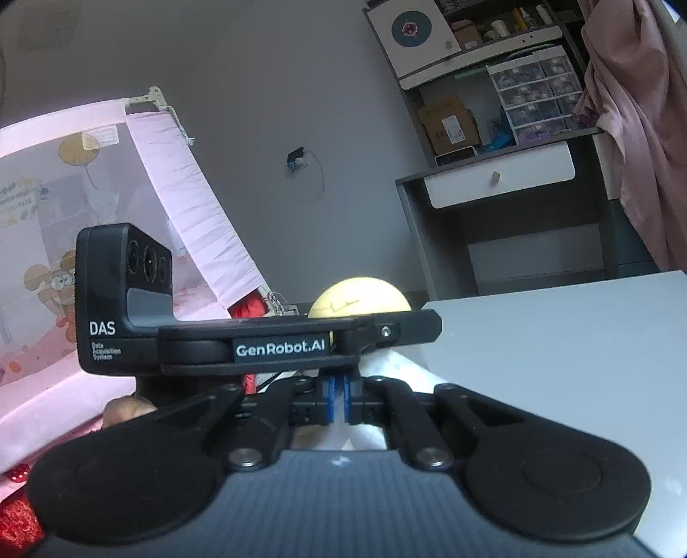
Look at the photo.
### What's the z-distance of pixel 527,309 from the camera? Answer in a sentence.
Pixel 527,309 sits 34.1 centimetres from the camera.

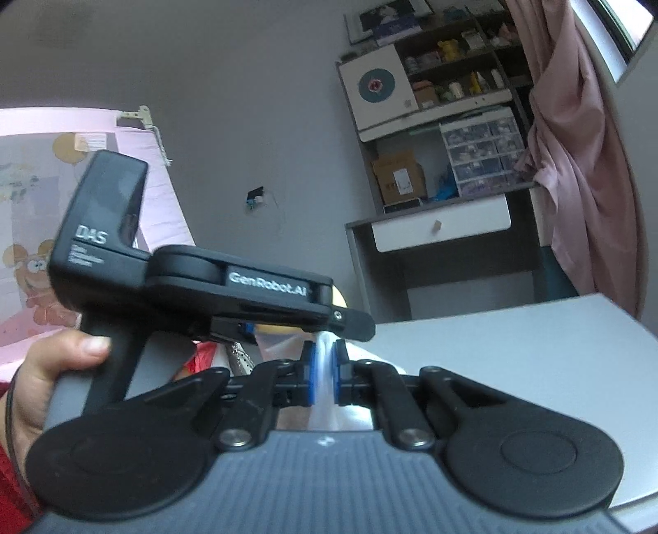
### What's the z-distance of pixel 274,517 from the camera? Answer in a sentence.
Pixel 274,517 sits 3.4 centimetres from the camera.

